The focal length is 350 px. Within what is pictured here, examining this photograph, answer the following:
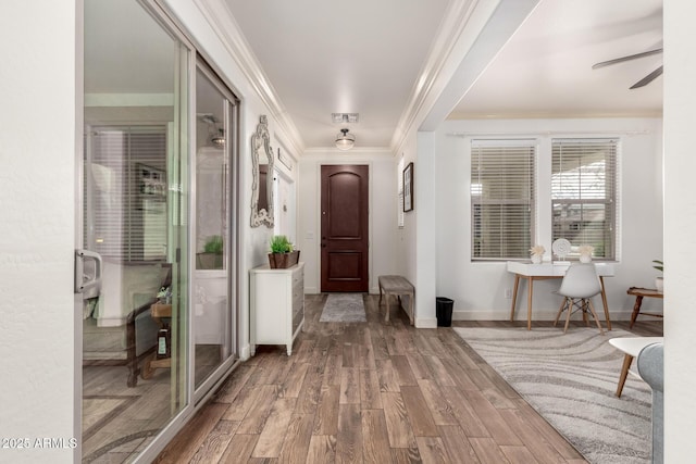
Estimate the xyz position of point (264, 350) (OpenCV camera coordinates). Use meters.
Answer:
(-0.79, 1.12, 3.34)

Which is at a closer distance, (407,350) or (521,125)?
(407,350)

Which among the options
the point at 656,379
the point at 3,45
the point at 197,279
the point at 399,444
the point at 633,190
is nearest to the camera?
the point at 3,45

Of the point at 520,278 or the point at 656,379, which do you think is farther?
the point at 520,278

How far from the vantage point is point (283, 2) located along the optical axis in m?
2.36

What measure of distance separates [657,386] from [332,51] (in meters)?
2.97

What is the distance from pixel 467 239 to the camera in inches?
180

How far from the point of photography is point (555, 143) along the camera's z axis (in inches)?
179

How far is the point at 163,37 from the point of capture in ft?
6.10

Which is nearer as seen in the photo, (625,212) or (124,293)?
(124,293)

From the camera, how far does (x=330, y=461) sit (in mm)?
1686

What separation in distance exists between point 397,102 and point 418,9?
1.72 m

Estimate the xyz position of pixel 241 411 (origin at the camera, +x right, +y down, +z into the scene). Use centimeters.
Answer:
(-65, 110, 217)

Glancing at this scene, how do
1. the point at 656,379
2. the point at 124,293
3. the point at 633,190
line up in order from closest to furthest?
the point at 656,379 → the point at 124,293 → the point at 633,190

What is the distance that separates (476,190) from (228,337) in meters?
3.46

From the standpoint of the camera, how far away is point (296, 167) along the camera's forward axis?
6.23m

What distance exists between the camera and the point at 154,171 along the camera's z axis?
1.76 metres

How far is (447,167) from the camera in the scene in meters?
4.57

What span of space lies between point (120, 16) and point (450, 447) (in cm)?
254

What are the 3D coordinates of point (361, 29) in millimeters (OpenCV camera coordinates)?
(102, -1525, 2662)

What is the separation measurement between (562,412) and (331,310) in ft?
10.8

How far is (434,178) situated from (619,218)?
251 centimetres

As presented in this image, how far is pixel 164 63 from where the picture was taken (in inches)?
73.3
